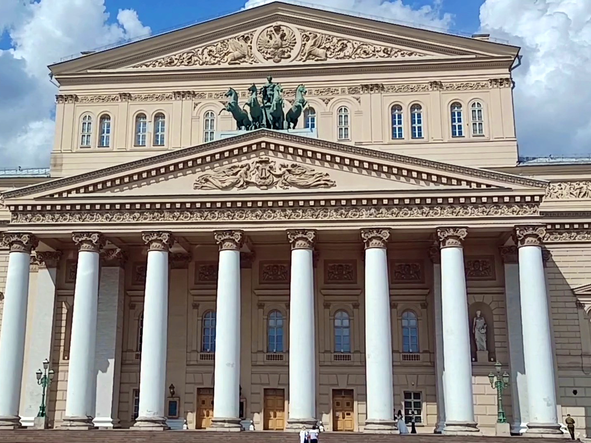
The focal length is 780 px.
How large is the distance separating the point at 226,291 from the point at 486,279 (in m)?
11.8

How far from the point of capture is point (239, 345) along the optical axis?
1199 inches

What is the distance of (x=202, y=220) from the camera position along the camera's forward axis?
31354 mm

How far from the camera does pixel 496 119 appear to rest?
38966mm

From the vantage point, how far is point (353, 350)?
34.8 metres

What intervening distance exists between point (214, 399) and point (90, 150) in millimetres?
15517

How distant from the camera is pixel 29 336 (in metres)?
35.2

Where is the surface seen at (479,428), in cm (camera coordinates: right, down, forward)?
(754, 851, 3256)

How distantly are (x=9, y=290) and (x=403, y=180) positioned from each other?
16530mm

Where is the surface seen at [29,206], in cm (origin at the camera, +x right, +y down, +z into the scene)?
(-1093, -62, 3169)

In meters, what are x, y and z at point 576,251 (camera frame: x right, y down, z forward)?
(12.50, 1.33, 35.50)

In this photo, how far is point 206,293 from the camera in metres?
35.5

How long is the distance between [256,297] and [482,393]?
10543 mm

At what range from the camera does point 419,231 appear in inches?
1226

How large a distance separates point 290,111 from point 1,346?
15.6 metres

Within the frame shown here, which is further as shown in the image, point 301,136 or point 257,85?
point 257,85

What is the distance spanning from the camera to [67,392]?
105 feet

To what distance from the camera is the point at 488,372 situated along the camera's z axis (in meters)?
33.6

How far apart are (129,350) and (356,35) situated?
63.8 ft

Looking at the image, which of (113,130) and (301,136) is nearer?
(301,136)
